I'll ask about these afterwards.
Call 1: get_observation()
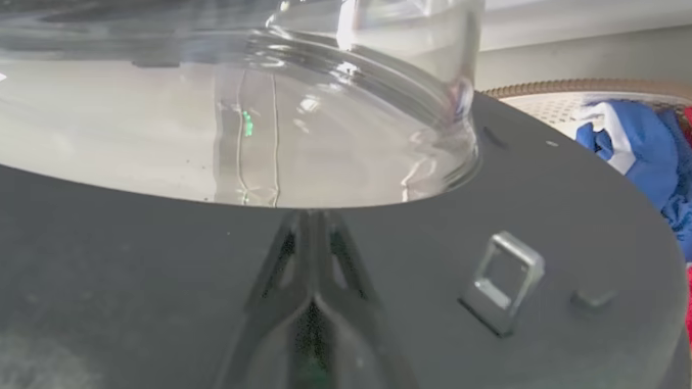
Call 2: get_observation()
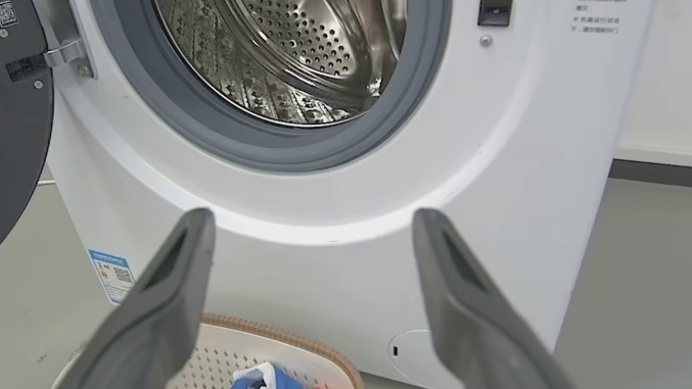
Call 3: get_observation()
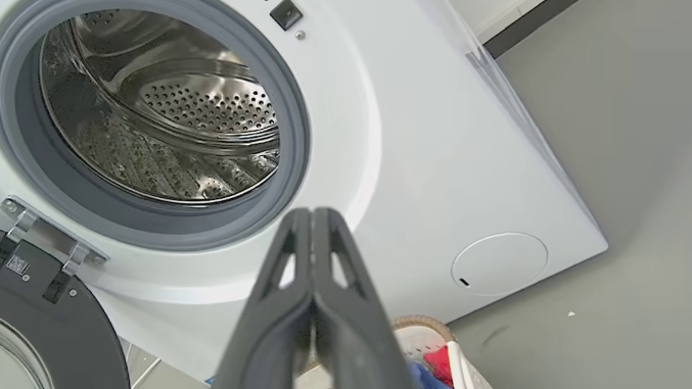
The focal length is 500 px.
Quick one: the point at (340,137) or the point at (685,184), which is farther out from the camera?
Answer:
The point at (685,184)
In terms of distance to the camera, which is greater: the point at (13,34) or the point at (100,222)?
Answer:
The point at (100,222)
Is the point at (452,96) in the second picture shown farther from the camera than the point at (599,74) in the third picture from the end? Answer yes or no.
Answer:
No
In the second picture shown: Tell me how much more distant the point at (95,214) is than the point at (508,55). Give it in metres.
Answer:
~0.243 m
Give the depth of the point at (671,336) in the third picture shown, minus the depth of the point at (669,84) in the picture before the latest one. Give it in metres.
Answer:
-0.355 m
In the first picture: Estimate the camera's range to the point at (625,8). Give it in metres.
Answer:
~0.405 m
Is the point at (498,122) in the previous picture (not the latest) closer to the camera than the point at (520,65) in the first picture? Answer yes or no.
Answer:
Yes
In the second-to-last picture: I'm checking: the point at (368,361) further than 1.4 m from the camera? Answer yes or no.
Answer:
No
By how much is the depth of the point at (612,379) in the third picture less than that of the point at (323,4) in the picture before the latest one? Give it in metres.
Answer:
0.227 m
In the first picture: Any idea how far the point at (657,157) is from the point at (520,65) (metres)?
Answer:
~0.182 m
